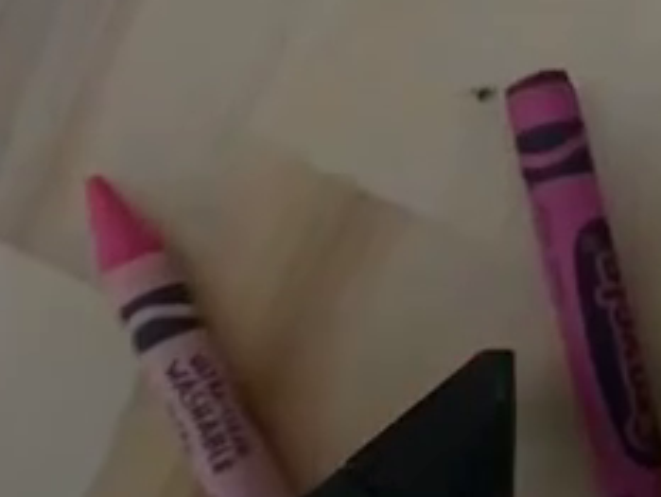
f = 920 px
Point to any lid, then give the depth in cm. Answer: I can't see the lid here.
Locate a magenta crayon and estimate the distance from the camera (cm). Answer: (591, 313), 10.2 centimetres
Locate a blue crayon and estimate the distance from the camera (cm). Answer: I can't find the blue crayon in this picture.
